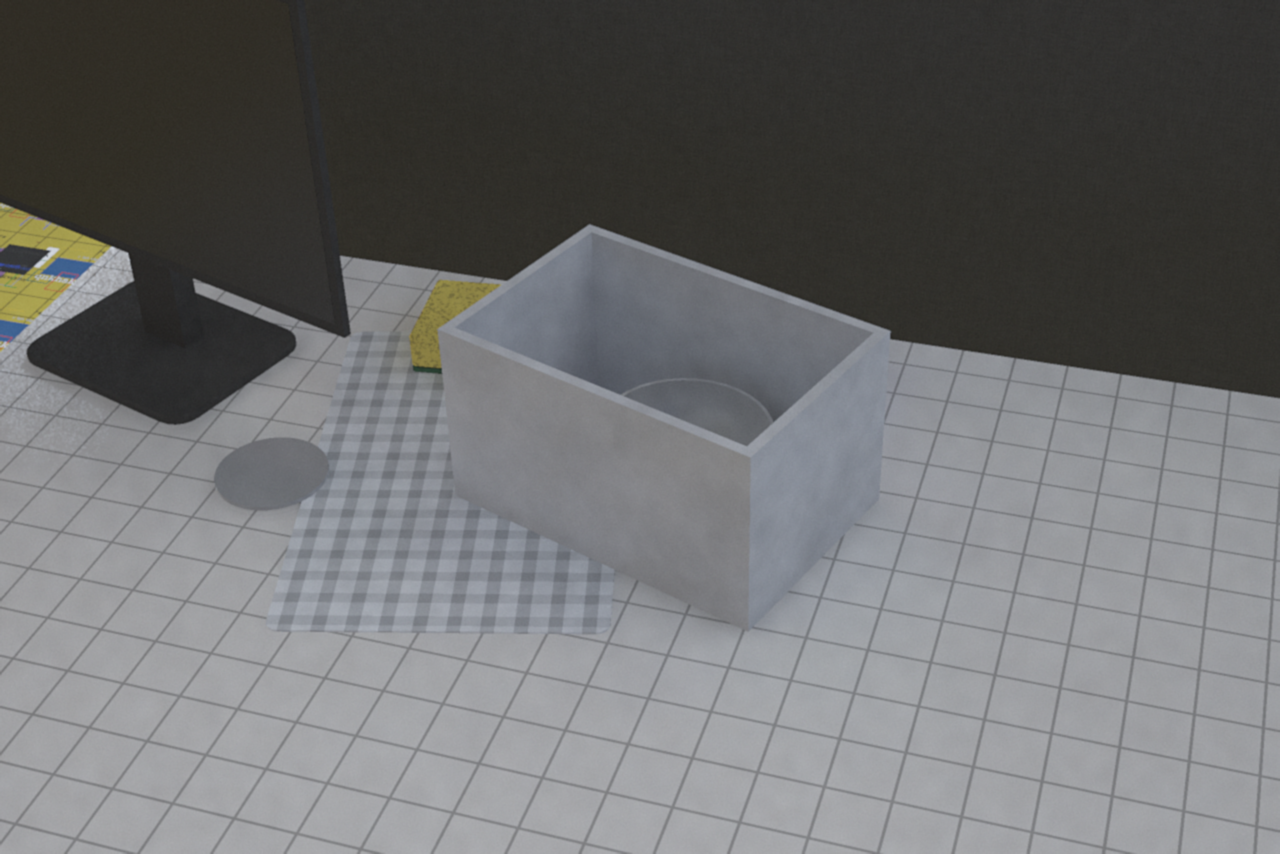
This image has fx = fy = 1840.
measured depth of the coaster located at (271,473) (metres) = 1.6
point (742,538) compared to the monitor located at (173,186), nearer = point (742,538)
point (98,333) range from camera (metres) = 1.8
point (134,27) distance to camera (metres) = 1.5
